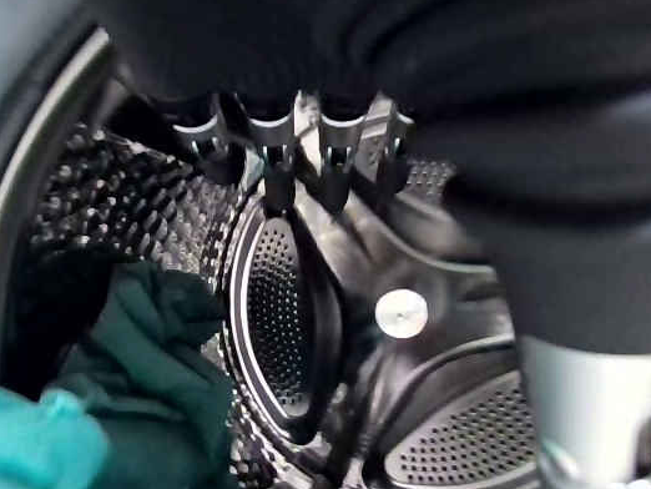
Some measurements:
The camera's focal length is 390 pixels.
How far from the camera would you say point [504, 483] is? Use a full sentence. Seen from the camera, point [504, 483] lies at a depth of 486 millimetres.
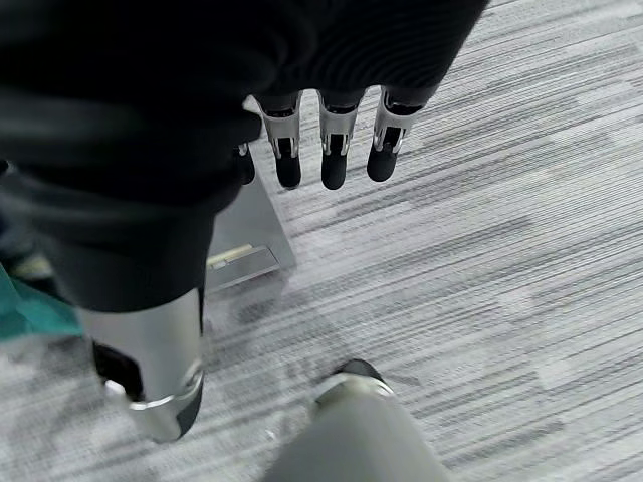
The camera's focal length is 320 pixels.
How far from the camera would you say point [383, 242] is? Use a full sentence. Seen from the camera, point [383, 242] lies at a depth of 549 millimetres.
